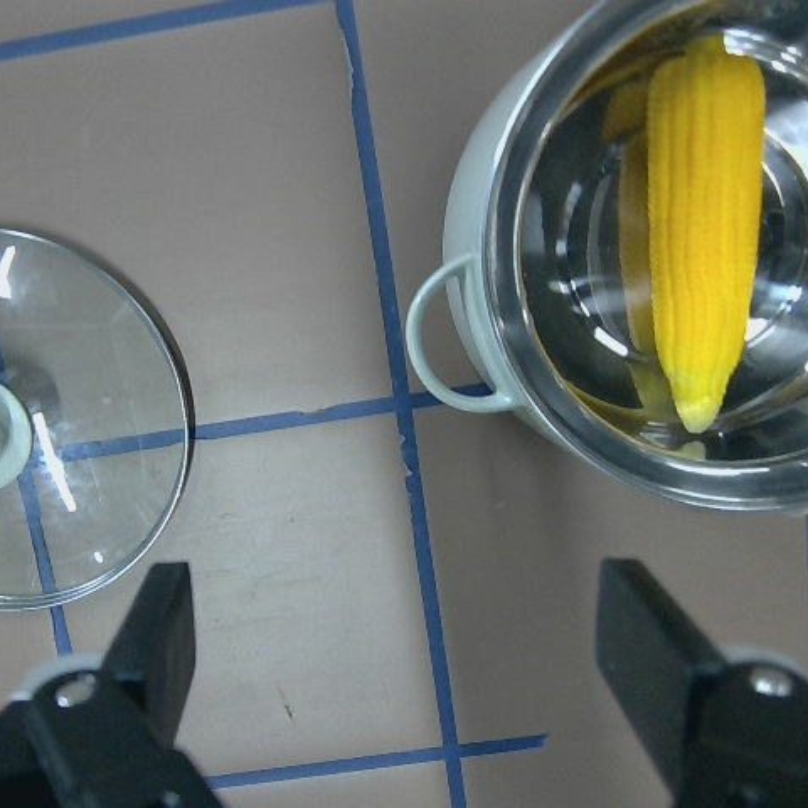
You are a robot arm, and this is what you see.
The end effector reaches the corn at <704, 100> with its fingertips after moving 14.8 cm right, 13.1 cm up and 22.9 cm forward.
Ignoring sideways offset, the pot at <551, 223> is ahead of the fingertips along the tool axis by 28.4 cm.
The planar move that aligns the end effector with the pot is 9.5 cm right and 7.7 cm up.
